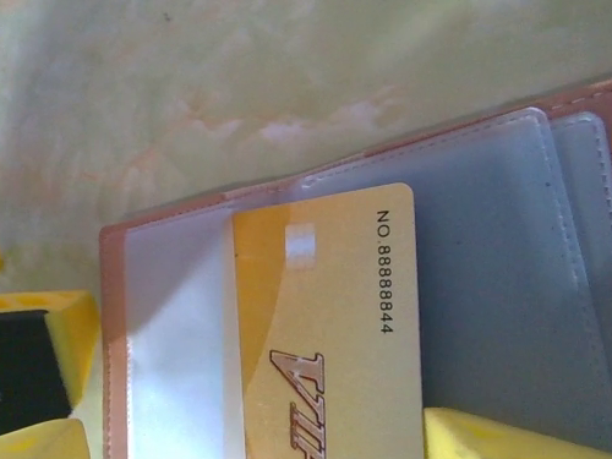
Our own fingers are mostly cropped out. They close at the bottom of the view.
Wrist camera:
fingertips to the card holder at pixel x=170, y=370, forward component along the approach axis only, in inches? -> roughly 1.8in
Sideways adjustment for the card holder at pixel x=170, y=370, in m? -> 0.023m to the left
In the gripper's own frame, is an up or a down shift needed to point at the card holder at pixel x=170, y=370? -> down
